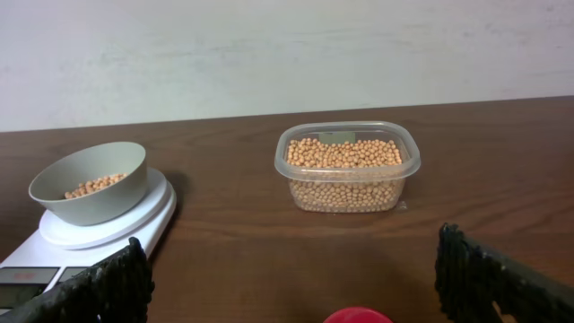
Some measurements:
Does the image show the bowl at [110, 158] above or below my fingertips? above
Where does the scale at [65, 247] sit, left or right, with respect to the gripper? left
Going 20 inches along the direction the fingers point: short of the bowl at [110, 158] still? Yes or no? no
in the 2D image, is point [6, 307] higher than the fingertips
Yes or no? no
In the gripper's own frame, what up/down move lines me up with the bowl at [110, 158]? down: 3.3 inches
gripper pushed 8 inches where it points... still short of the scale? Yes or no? no
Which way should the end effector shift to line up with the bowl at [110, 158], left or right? left
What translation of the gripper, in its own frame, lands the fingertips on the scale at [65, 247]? left: 9.2 inches; down: 5.5 inches; forward: 6.5 inches
